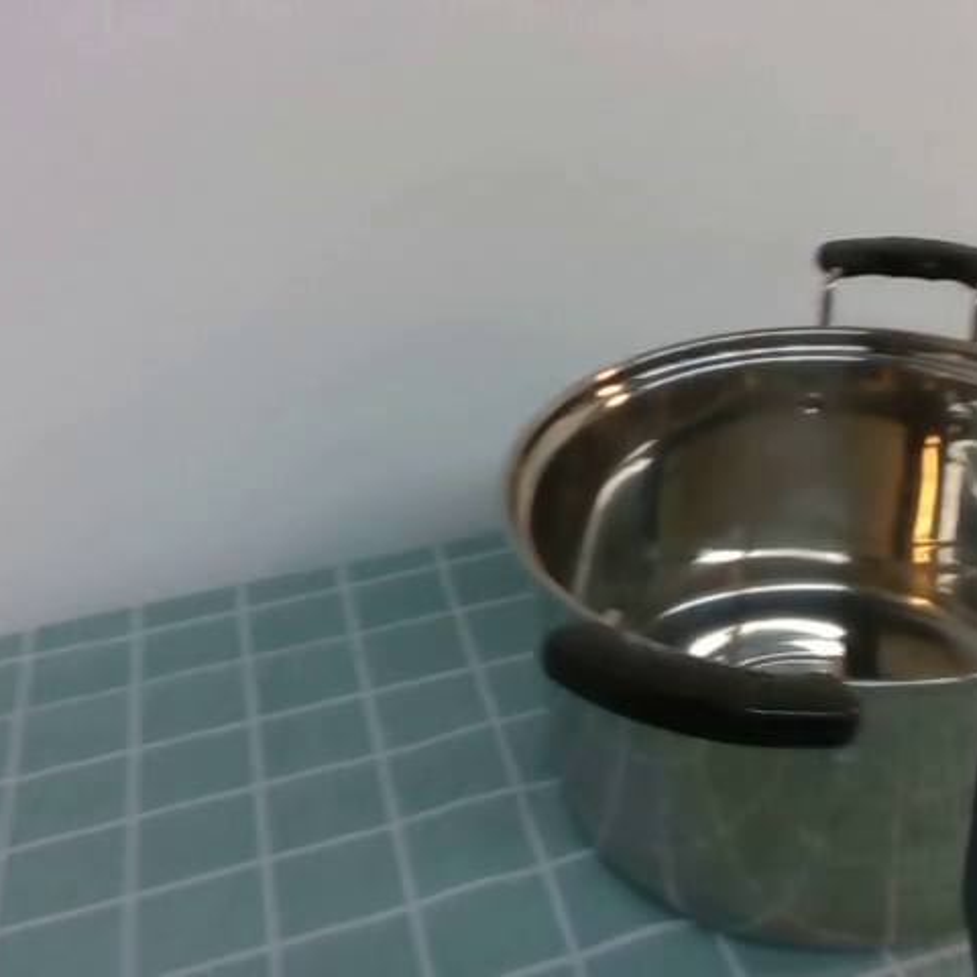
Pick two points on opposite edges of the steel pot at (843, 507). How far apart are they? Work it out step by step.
Physical span ≈ 26.0 cm
Edge pixels: (642, 890), (946, 339)
Span in the image = √((946 - 642)² + (890 - 339)²) = 629 px
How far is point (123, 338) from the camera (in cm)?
56.9
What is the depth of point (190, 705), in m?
0.567
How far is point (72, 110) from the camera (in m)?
0.511
